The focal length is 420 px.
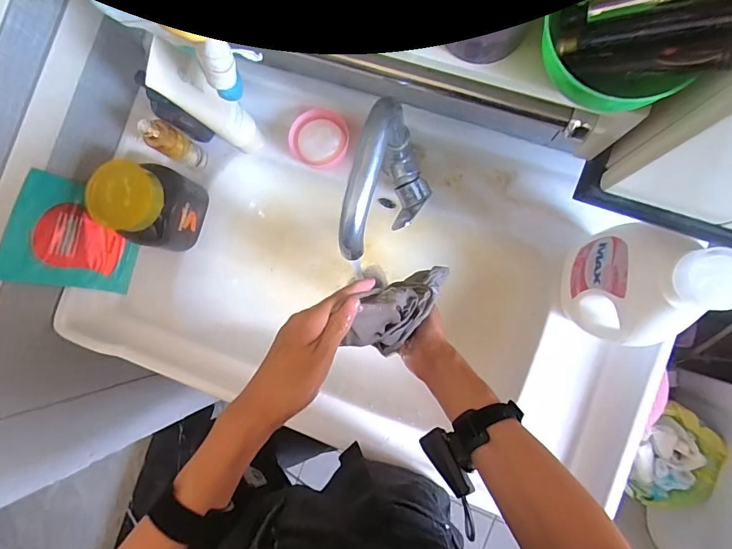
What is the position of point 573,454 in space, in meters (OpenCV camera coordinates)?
(0.272, 0.236, 0.555)

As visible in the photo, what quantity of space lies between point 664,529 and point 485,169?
1152mm

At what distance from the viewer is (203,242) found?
679 mm

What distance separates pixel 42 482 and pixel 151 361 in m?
0.335

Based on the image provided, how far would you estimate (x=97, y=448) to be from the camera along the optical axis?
0.825m

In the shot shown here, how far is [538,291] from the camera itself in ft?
1.958

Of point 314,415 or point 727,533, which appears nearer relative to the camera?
point 314,415

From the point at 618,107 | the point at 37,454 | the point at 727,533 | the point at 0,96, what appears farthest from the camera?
the point at 727,533

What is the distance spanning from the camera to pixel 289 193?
683mm

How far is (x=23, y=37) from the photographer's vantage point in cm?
46.6

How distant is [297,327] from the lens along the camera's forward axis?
357 millimetres

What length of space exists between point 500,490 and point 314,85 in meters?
0.535

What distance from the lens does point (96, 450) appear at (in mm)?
827

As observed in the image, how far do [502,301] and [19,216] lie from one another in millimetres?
655

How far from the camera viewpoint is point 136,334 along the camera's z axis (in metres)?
0.666

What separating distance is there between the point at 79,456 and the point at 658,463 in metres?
1.251

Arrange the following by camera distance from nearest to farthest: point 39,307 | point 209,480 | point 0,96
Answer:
point 209,480 < point 0,96 < point 39,307

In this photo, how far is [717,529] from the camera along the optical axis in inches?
37.65

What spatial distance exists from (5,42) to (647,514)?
166.0cm

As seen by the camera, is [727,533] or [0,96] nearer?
[0,96]

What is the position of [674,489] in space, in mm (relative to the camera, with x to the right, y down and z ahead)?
(720, 501, 985)

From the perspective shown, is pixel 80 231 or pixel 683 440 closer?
pixel 80 231

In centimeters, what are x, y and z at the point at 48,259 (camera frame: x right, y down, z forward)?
(-43.6, -2.1, 58.0)
